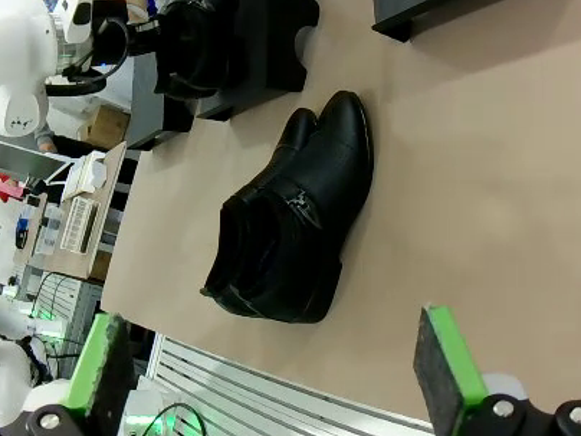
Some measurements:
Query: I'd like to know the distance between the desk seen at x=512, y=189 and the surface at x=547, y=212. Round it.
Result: 0.04 meters
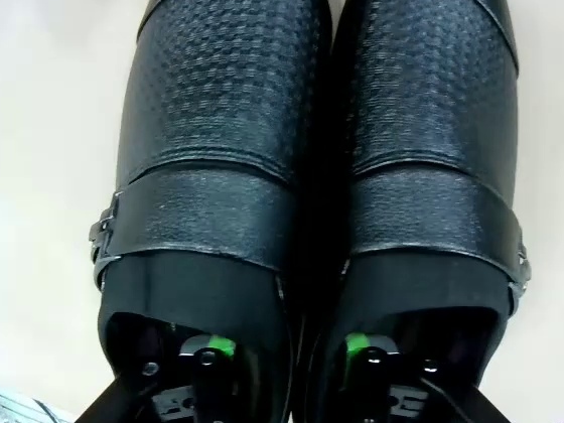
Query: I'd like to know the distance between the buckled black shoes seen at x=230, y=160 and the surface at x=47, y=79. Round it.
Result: 0.15 meters
